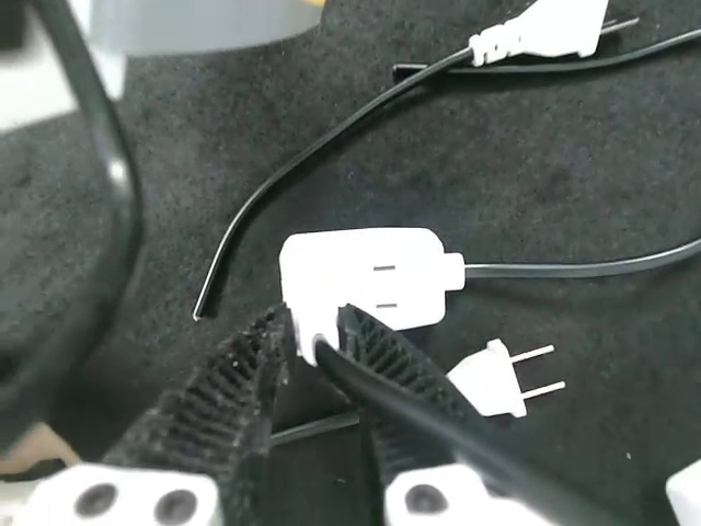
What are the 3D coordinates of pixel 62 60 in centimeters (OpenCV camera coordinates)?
(-9.5, -6.6, 16.9)

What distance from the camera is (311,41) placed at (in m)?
0.17

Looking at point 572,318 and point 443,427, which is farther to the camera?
point 572,318

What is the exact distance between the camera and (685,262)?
0.17 metres

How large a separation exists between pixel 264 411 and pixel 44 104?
0.452 feet

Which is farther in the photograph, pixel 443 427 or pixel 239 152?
pixel 239 152

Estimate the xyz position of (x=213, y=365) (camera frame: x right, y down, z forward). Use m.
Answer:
(-0.028, 0.024, 0.107)

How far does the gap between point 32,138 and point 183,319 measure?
0.264 feet

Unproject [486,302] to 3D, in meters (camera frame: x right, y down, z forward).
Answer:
(0.048, 0.016, 0.168)

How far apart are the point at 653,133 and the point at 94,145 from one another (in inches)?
7.34

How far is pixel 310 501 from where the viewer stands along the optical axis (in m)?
0.17

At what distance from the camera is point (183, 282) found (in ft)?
0.56

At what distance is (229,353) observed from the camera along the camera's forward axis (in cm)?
11.2

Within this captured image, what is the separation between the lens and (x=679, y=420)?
0.17m

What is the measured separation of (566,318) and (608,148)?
58mm

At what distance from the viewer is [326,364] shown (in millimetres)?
116

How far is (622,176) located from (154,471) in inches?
6.33

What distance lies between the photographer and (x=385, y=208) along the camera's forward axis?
0.550ft

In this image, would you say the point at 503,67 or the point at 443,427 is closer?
the point at 443,427

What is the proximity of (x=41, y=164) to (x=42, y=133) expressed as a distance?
0.035ft

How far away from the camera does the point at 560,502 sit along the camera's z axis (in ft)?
0.24
